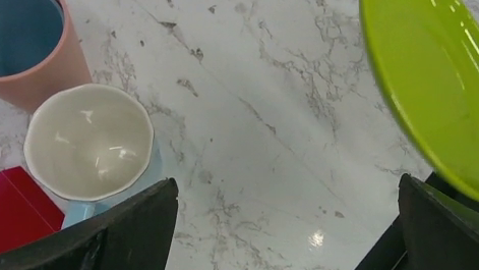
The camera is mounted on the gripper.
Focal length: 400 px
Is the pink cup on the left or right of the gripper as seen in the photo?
left
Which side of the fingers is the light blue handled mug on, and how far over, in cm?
18.0 to the left
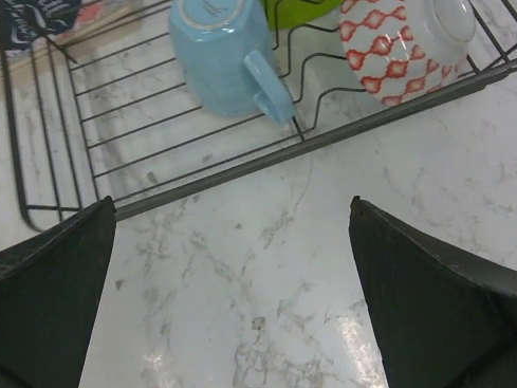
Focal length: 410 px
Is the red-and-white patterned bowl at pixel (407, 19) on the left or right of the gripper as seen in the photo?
right
